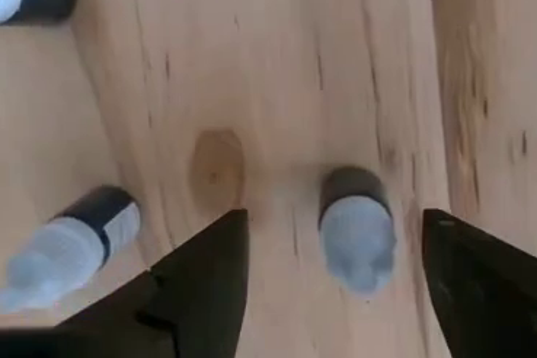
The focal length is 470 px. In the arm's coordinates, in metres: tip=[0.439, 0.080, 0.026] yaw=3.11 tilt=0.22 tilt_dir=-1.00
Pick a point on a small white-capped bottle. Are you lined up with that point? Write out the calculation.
Small white-capped bottle: at (357, 224)
Where the gripper would land: (341, 227)
Gap right in the image ≈ 0.003 m
Gap up in the image ≈ 0.003 m
Image right, in the arm's axes = (cos(yaw), sin(yaw)) = (cos(3.11), sin(3.11)) = (-1.000, 0.032)
Image up, in the arm's axes = (-sin(yaw), cos(yaw)) = (-0.032, -1.000)
Move = gap right · image right + gap up · image up = 0.003 · (-1.000, 0.032) + 0.003 · (-0.032, -1.000) = (-0.003, -0.003) m
New position = tip + move = (0.439, 0.080) + (-0.003, -0.003) = (0.436, 0.077) m
Length of the move = √((-0.003)² + (-0.003)²) = 0.004 m
Lined up (within 0.02 m)? 0.004 < 0.02, so yes
